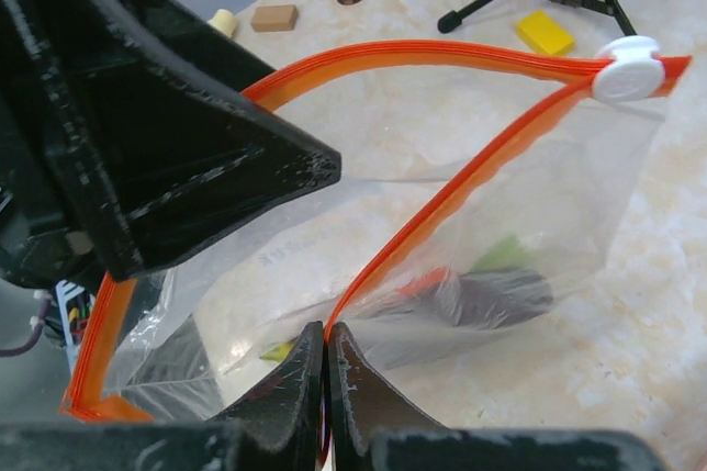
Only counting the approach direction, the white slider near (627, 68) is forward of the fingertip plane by 4 cm.
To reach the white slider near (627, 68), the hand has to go right.
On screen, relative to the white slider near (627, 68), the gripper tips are lower.
